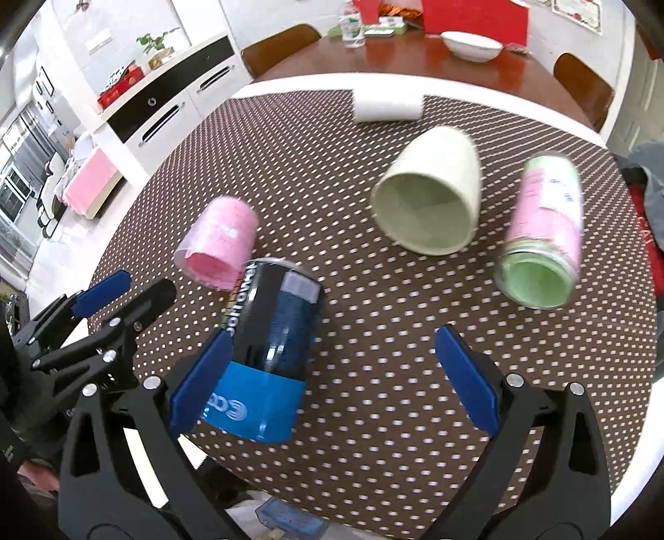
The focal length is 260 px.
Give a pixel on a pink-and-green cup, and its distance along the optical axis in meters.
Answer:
[544,236], 0.125 meters

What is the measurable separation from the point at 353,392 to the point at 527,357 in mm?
141

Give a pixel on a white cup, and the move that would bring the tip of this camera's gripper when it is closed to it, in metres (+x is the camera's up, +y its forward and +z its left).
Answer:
[388,108], offset (0.227, 0.146, -0.068)

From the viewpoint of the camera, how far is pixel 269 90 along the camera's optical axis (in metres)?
0.454

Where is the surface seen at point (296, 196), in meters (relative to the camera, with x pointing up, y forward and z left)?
(0.069, 0.269, 0.039)

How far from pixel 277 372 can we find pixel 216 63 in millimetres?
1541

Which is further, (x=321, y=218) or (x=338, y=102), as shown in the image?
(x=338, y=102)

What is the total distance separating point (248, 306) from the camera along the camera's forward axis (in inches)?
5.75

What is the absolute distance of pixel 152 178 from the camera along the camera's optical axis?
1.236ft

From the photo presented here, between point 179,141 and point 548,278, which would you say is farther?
point 179,141

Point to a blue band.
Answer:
[266, 405]

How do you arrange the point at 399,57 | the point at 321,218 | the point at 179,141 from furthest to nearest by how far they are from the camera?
the point at 179,141 → the point at 399,57 → the point at 321,218

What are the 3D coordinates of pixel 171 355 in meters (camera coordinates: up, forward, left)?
(-0.096, 0.209, 0.164)

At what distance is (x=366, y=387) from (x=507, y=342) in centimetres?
11.5

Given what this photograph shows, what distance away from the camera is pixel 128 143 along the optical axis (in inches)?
29.32

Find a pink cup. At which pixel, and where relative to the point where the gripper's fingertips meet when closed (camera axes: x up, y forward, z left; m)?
(219, 245), offset (0.048, 0.059, 0.090)

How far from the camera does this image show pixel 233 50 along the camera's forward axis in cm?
102.9

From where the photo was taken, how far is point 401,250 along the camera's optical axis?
0.215m

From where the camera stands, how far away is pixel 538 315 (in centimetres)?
15.9

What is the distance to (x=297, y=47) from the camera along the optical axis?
691mm

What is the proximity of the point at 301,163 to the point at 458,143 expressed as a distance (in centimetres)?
18.5

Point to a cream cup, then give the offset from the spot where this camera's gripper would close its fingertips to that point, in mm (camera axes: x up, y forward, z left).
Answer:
(431, 195), offset (95, 81, -87)
